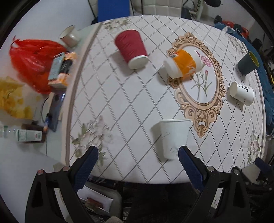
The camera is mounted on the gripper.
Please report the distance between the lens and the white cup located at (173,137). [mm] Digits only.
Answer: 204
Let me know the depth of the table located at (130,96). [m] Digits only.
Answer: 0.286
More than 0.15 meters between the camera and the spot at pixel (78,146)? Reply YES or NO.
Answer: YES
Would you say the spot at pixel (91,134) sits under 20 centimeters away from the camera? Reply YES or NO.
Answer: NO
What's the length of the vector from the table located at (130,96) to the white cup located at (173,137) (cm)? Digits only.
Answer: 15.9
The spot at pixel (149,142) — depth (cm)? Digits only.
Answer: 26.5
